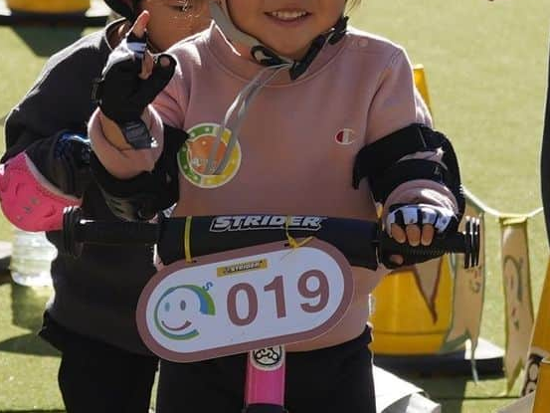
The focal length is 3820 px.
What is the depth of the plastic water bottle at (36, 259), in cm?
1137.7
